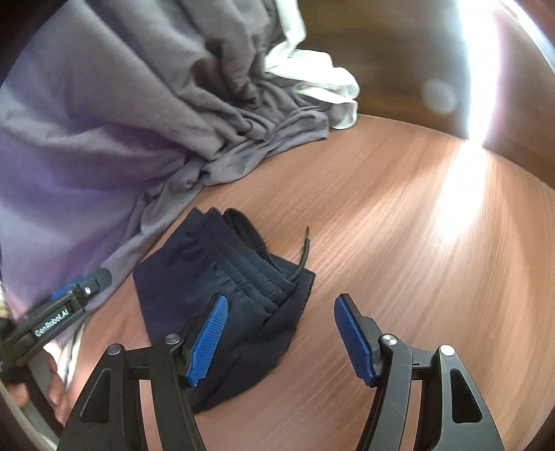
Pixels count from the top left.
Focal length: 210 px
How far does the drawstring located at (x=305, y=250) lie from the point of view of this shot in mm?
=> 208
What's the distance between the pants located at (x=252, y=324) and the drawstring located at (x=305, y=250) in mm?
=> 89
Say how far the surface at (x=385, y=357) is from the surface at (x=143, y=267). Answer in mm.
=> 319
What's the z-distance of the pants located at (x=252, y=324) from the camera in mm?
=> 158
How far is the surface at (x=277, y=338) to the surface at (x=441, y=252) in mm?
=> 164
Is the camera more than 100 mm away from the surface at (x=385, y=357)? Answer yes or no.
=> no
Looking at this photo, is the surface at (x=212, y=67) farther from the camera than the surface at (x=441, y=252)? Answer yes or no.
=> yes
